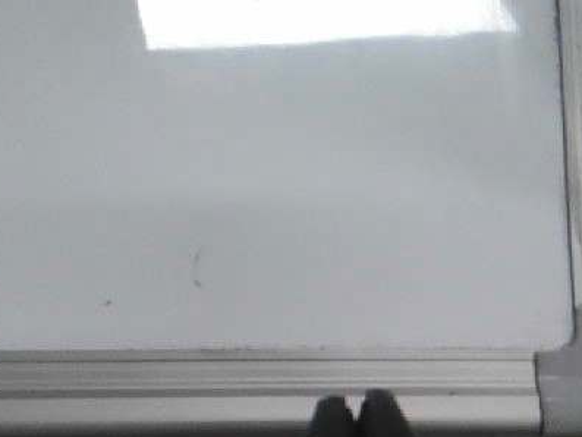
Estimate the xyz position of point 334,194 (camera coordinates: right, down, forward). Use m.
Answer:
(0.012, -0.007, 0.194)

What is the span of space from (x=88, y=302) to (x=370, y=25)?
0.107 m

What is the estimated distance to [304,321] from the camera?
0.186m

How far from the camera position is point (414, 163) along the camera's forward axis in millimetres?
195

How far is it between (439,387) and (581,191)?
2.61 inches

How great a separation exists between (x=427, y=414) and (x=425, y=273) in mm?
37

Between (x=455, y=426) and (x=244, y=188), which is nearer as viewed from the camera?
(x=455, y=426)

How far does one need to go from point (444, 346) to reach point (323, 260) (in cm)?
3.9

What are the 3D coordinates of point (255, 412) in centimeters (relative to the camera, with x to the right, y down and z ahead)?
(-0.9, 4.9, 17.9)

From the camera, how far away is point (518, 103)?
0.198m

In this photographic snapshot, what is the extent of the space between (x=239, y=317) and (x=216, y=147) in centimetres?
4.7

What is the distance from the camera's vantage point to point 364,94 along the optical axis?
7.89 inches

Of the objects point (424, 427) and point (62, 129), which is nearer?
point (424, 427)

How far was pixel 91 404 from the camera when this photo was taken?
7.12 inches

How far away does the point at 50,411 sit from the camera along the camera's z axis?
0.181 m

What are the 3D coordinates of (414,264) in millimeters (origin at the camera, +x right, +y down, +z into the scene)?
(33, 12, 188)

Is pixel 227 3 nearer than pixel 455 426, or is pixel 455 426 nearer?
pixel 455 426

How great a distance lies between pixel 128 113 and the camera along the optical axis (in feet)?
0.657

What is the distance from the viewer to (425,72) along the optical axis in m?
0.201

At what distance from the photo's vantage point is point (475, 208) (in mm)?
191
